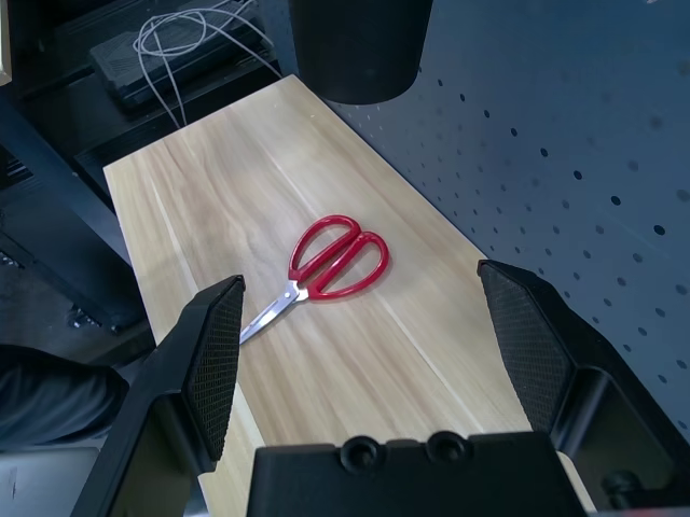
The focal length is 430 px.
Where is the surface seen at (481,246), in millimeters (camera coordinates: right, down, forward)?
(130, -11, 389)

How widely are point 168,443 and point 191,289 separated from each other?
340 millimetres

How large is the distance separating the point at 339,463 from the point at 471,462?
0.063ft

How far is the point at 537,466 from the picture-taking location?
6.0 centimetres

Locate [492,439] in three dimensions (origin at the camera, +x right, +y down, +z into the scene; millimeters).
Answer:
(23, 28, 64)

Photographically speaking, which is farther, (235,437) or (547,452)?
(235,437)

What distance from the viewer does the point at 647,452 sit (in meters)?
0.07

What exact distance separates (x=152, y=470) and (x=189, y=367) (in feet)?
0.06

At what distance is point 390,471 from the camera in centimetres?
6.1

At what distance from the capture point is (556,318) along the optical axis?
0.304 feet

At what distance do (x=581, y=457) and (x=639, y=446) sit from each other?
0.02m

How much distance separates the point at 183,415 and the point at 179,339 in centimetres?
1.7

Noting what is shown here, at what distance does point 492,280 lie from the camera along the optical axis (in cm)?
12.5

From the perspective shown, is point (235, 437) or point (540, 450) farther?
point (235, 437)

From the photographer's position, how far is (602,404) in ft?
0.26

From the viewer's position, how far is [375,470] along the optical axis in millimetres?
61

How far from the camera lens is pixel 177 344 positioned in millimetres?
92

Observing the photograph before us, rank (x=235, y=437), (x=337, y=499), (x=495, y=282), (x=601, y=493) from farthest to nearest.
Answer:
(x=235, y=437), (x=495, y=282), (x=601, y=493), (x=337, y=499)

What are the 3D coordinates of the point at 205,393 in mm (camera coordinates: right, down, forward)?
(-29, 29, 90)

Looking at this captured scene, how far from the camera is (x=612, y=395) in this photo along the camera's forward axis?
7.7 centimetres

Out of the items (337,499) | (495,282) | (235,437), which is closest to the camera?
(337,499)
